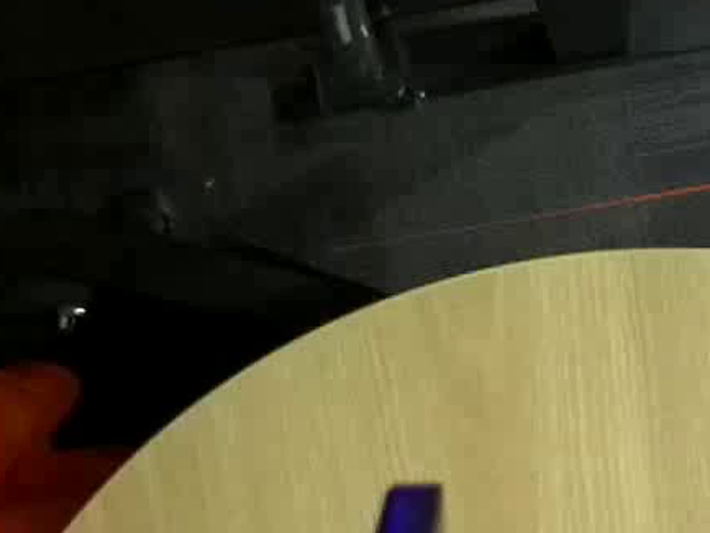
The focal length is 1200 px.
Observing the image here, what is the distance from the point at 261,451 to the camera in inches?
27.55

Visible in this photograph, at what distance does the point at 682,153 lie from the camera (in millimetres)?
1399

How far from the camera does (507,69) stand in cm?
133.5

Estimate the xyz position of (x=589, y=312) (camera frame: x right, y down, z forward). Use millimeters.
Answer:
(131, 25, 665)

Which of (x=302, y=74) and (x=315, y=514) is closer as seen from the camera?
(x=315, y=514)

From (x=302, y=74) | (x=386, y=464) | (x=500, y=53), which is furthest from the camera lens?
(x=302, y=74)

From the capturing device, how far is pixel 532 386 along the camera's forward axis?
67.2 cm

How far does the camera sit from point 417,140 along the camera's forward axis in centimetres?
144.4

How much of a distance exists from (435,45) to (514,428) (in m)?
0.75

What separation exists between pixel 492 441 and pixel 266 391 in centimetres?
13.2

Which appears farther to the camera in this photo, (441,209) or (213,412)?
(441,209)

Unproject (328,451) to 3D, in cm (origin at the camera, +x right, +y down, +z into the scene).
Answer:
(-1.4, 10.6, 69.3)

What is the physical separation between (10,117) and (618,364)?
1036 mm

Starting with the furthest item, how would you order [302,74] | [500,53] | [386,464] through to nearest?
[302,74], [500,53], [386,464]

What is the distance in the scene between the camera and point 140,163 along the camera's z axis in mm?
1497

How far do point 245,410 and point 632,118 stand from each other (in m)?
0.84

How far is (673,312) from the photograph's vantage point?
65.7cm

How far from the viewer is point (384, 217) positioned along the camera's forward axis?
145.5 centimetres

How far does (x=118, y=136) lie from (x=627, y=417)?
96.6 centimetres

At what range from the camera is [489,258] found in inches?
56.66

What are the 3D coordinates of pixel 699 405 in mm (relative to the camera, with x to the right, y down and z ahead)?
(193, 77, 655)

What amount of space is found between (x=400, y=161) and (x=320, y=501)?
2.627ft
